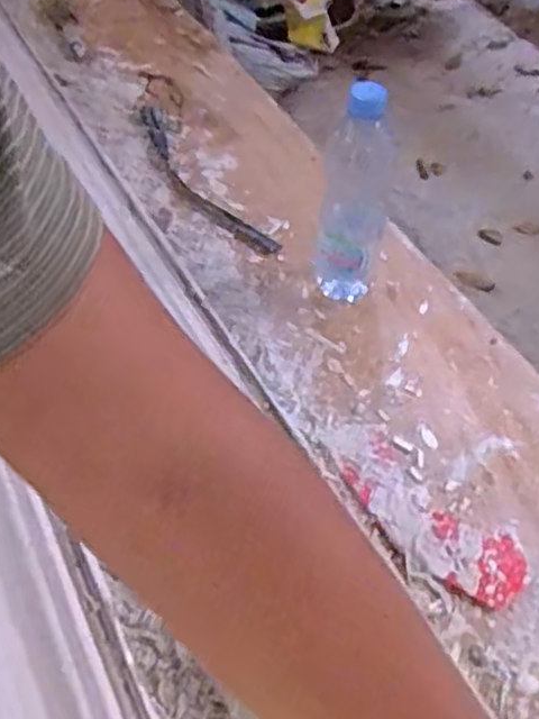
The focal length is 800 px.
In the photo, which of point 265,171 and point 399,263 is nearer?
point 399,263

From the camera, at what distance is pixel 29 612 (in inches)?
22.49

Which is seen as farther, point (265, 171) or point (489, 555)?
point (265, 171)

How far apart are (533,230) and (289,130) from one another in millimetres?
1361

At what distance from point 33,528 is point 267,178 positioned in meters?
0.565

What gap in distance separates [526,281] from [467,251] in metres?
0.180

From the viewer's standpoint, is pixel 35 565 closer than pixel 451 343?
Yes

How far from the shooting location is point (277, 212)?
0.938 meters

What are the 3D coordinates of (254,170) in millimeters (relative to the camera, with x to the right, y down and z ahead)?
(-20, -247, 1026)

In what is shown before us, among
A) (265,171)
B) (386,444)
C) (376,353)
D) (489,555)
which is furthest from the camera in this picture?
(265,171)

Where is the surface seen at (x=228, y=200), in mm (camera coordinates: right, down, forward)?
(-49, -191, 947)

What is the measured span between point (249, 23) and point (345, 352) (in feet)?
6.407

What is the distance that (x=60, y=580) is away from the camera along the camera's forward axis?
0.583 m

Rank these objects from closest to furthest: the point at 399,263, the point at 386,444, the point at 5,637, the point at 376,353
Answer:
the point at 5,637 → the point at 386,444 → the point at 376,353 → the point at 399,263

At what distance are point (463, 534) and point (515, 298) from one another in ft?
5.299

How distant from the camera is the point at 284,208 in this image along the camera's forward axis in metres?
0.965

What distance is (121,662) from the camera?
54.9 cm

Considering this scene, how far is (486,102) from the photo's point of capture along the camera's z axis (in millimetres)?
2619

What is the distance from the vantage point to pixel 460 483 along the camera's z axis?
69.8 centimetres

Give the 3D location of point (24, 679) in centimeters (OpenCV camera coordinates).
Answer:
(-16.4, 21.3, 54.3)

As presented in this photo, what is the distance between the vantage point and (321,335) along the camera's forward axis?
0.804 metres

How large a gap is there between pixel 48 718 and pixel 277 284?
1.582 ft

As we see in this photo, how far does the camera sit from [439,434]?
0.732 meters
